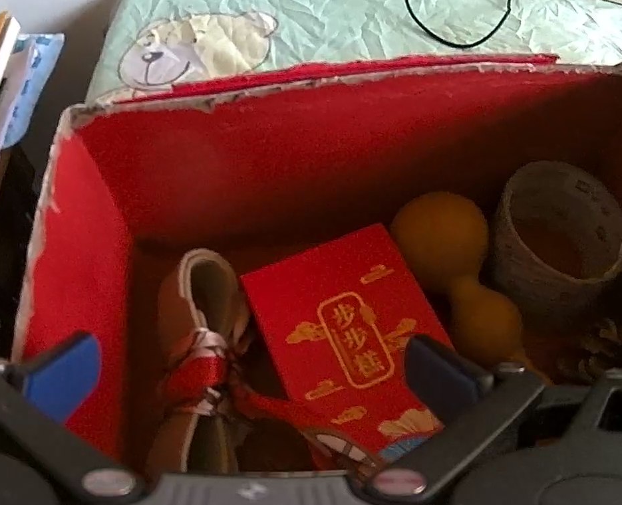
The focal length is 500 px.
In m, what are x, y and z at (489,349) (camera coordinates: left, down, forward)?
(-0.093, 0.051, 0.242)

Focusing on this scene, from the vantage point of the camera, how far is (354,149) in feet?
0.791

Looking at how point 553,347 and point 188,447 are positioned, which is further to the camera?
point 553,347

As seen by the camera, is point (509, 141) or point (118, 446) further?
point (509, 141)

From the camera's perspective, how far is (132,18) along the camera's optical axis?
470 mm

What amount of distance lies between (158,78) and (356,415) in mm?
339

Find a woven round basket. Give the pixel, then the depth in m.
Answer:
(560, 235), 0.297 m

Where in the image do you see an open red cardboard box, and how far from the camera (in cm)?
(108, 201), 24.0 cm

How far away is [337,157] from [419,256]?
0.067 m

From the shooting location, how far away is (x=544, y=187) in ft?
0.916

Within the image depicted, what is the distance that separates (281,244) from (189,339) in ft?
0.312

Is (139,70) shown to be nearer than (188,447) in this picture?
No

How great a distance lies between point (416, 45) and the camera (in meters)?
0.425

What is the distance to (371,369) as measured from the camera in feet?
0.728

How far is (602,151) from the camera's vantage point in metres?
0.257

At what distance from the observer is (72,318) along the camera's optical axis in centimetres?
18.1

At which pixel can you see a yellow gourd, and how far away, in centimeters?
(446, 255), 25.4 centimeters

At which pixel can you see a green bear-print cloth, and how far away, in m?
(307, 8), 0.462 m

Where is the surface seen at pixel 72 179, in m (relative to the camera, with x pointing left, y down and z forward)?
(0.102, -0.031, 0.193)

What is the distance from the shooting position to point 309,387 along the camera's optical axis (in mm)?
217

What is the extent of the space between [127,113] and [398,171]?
0.143m

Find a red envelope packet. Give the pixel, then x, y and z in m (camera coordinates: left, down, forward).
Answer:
(340, 327), at (-0.015, 0.036, 0.233)
